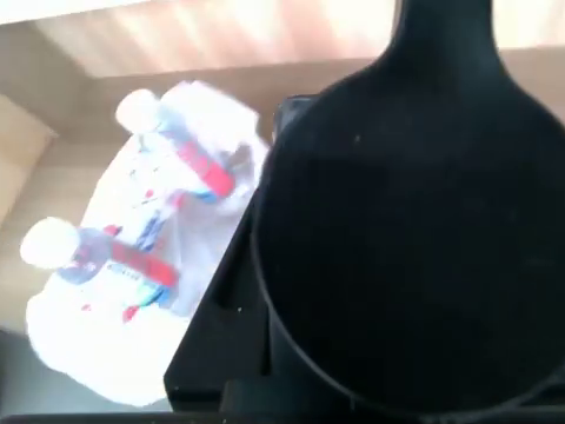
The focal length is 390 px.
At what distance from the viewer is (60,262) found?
352 millimetres

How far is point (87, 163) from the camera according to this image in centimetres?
67.8

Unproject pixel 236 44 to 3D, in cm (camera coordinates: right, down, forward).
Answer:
(-7.1, -26.4, 61.0)

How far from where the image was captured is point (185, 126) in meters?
0.438

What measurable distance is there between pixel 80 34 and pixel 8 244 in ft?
1.251

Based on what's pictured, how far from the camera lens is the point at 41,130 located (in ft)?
2.426

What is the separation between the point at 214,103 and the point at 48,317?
0.952 ft

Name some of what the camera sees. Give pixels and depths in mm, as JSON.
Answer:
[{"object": "bag", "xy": [158, 236], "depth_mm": 538}]

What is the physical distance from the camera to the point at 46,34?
728mm

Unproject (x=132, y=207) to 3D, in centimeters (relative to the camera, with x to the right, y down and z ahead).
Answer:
(-18.5, -0.5, 49.4)

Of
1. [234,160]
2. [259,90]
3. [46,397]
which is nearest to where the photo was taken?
[234,160]

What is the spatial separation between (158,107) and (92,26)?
38.0 centimetres

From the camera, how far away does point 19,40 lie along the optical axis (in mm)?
693

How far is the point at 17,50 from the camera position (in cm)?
69.0

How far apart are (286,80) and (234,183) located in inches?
8.41

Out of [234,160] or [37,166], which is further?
[37,166]

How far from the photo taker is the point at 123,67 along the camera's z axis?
2.473 feet

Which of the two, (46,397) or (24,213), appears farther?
(46,397)
